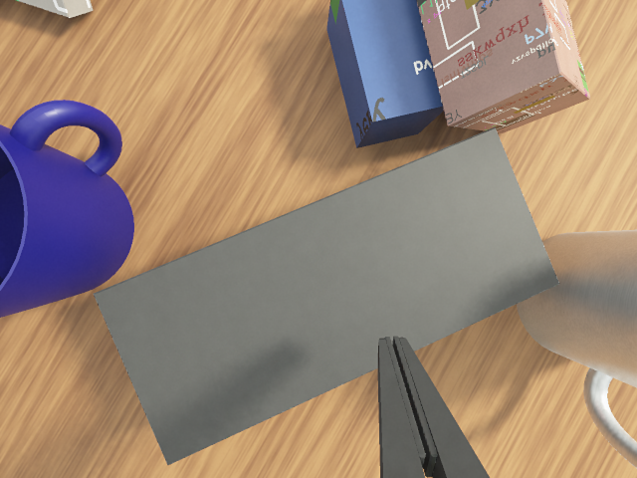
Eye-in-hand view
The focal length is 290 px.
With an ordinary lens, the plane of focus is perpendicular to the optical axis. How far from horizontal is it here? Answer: 4°.
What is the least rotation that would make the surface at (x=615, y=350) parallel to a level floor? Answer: 90°.
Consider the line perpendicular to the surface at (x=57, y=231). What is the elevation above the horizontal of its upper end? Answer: 1°.
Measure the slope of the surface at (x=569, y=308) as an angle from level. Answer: 90°.
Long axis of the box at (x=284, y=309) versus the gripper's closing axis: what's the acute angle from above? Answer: 20°.
